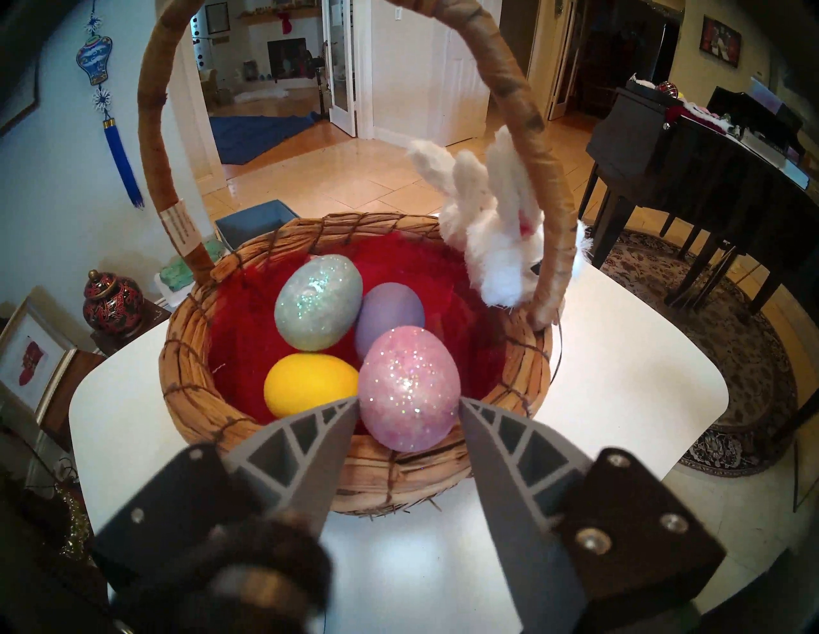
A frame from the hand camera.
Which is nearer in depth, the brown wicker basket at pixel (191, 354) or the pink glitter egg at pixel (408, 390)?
pink glitter egg

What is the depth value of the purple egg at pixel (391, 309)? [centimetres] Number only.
16.6

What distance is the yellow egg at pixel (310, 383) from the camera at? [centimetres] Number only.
14.5

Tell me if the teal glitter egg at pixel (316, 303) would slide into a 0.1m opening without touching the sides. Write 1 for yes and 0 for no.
1

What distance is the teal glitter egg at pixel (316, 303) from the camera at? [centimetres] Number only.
14.9

